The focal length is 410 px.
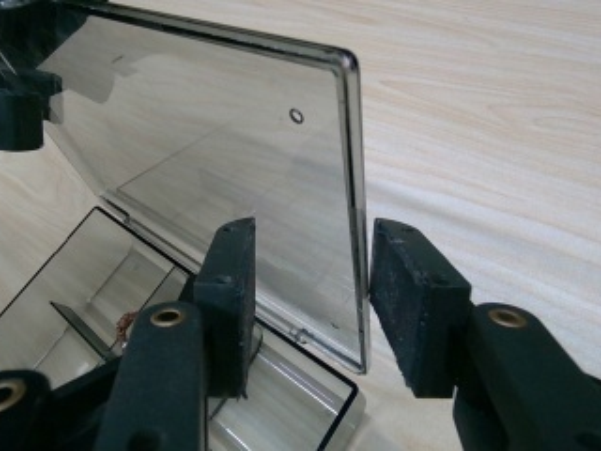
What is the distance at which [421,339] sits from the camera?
7.4cm

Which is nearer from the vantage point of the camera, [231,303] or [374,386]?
[231,303]

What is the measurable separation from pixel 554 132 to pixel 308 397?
0.195 m

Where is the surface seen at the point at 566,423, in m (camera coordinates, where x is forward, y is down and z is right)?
(0.050, 0.024, 0.031)

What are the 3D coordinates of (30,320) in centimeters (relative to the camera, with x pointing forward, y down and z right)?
(22.9, 5.5, -15.8)

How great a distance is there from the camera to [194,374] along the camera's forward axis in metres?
0.054

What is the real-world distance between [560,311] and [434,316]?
149 mm

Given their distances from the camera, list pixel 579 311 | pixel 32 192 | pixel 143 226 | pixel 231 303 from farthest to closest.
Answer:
pixel 32 192
pixel 143 226
pixel 579 311
pixel 231 303

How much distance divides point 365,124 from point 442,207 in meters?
0.080

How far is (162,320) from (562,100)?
0.855 ft

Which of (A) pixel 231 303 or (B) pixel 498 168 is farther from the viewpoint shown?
(B) pixel 498 168

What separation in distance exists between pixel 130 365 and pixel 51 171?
349mm

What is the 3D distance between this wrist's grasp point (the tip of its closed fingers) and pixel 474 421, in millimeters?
57

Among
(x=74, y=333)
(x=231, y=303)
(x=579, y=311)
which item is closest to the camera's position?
(x=231, y=303)

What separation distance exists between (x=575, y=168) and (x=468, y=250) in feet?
0.237

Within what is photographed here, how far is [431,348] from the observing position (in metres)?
0.074

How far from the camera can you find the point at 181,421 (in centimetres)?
4.6

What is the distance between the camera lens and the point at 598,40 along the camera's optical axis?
10.04 inches

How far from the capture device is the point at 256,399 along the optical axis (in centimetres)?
20.1

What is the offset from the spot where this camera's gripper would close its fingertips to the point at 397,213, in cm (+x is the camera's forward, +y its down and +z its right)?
(12.1, -1.3, 5.1)

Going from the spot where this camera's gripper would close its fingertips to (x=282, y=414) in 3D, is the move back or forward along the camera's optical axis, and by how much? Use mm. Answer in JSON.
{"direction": "forward", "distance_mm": 82}

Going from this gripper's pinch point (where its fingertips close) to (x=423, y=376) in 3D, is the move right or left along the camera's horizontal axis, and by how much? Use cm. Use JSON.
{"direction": "right", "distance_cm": 2.0}

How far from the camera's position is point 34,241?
303mm

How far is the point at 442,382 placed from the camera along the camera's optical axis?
0.248ft

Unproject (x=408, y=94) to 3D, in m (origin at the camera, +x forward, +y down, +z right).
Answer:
(0.274, -0.087, 0.071)

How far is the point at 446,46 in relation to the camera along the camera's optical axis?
0.941 ft

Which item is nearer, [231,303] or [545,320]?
[231,303]
